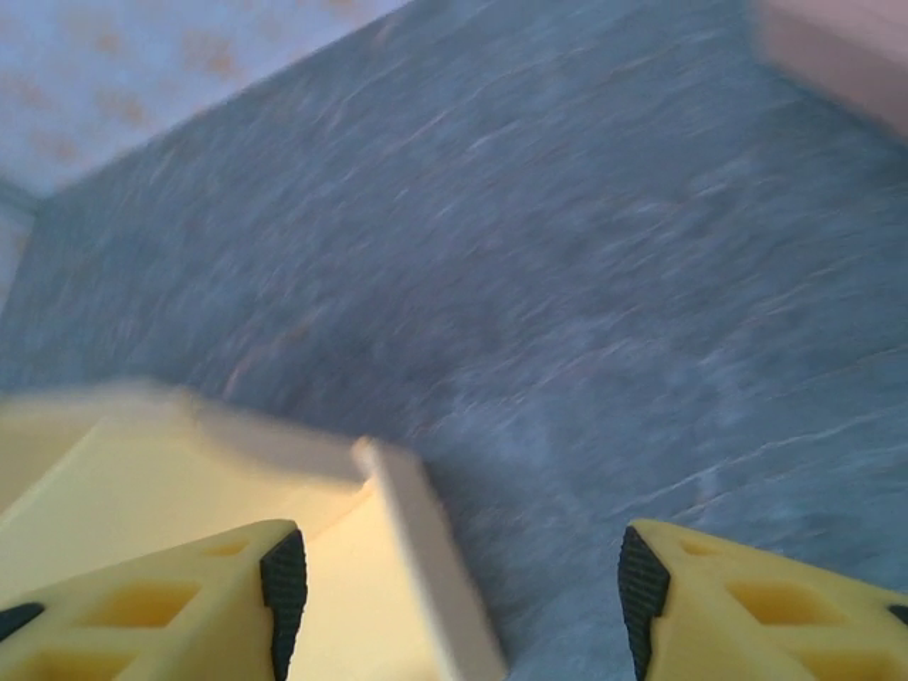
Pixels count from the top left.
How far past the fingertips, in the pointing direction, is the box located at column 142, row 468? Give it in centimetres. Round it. Looks like 7 centimetres.
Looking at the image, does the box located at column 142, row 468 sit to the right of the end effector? no
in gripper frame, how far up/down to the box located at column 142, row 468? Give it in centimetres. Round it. You'd move 5 centimetres down.
